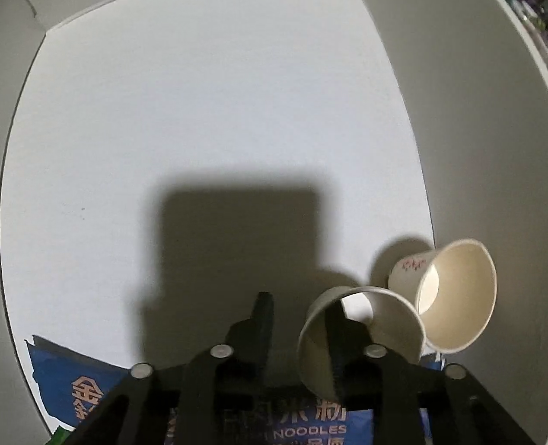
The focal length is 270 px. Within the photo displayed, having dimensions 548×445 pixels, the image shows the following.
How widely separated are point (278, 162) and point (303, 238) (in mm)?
47

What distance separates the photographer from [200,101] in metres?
0.155

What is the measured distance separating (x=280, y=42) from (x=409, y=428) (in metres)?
0.214

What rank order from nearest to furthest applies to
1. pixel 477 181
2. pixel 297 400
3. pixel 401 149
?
pixel 477 181 → pixel 297 400 → pixel 401 149

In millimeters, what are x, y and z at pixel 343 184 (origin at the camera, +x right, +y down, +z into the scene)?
(41, -23, 152)

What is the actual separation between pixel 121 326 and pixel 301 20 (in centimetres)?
25.0

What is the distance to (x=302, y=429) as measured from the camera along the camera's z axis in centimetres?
12.2

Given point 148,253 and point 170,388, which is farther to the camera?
point 148,253

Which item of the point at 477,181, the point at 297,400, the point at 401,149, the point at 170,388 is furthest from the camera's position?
the point at 401,149

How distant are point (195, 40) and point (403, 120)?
16.0 cm

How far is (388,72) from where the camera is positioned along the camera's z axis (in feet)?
0.521

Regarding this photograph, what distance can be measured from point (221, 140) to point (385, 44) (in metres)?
0.144

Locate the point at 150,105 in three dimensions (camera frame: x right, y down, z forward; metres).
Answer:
(-0.085, -0.079, 0.154)

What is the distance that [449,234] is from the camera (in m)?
0.134

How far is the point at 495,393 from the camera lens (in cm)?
8.5

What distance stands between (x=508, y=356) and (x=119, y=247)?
23.0 cm

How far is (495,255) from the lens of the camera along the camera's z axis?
3.80 inches

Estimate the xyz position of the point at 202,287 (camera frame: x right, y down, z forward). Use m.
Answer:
(-0.041, 0.036, 0.145)

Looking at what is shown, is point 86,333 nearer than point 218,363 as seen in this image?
No

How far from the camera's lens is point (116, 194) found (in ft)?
0.487

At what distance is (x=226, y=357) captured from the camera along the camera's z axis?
0.076 metres

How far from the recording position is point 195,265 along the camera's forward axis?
146mm

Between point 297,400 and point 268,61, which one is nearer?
point 297,400
